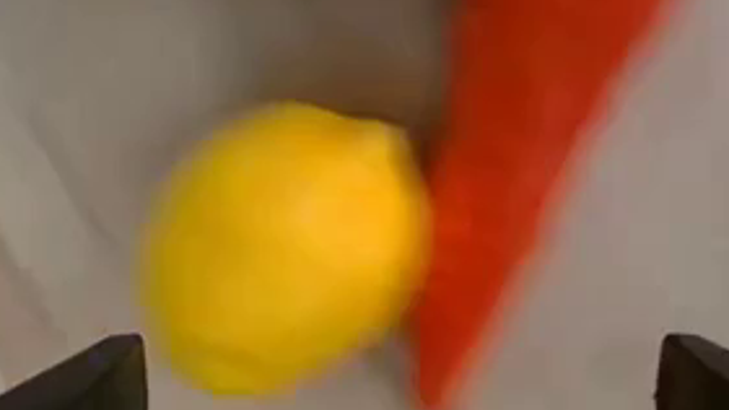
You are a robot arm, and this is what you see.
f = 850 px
To list the carrot at column 572, row 27 ahead of the lemon at column 281, row 247 when naming things across the image from one edge to the other, which edge, right or left, do you begin at? Right.
The arm sets a ruler down so it separates the lemon at column 281, row 247 from the carrot at column 572, row 27. Which side of the ruler is the carrot at column 572, row 27 on in the image, right or left? Right.
